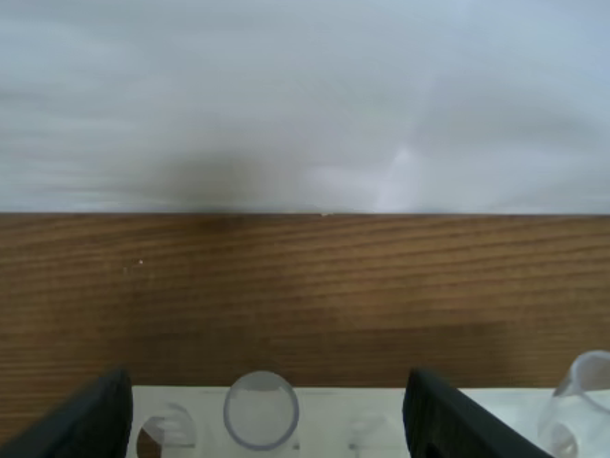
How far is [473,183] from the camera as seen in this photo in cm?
29.3

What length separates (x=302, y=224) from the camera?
294 mm

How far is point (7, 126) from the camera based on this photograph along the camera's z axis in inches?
8.72

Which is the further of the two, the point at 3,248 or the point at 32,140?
the point at 3,248

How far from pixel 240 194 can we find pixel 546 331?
0.648 feet

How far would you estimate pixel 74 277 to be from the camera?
0.252 meters

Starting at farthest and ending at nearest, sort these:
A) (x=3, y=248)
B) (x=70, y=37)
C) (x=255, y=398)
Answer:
(x=3, y=248)
(x=70, y=37)
(x=255, y=398)

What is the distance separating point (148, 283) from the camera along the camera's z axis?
10.09 inches

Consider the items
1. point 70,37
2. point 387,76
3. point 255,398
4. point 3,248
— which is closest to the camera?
point 255,398

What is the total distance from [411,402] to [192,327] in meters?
0.181

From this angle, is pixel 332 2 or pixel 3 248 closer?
pixel 332 2

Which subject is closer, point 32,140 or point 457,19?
point 457,19

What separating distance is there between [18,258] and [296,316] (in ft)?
0.567

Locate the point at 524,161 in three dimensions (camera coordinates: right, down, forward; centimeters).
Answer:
(13.2, -4.1, 28.0)

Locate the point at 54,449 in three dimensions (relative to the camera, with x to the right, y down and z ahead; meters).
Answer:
(-0.037, 0.032, 0.062)

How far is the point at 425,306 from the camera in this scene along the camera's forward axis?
0.881ft

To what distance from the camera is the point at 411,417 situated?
82mm

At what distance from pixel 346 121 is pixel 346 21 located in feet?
0.187

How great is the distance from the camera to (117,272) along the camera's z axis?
258mm

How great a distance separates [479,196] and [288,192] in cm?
12.7

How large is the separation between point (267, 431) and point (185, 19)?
0.540ft

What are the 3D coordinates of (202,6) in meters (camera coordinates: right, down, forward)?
(-0.043, -0.093, 0.183)

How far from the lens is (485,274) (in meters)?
0.287
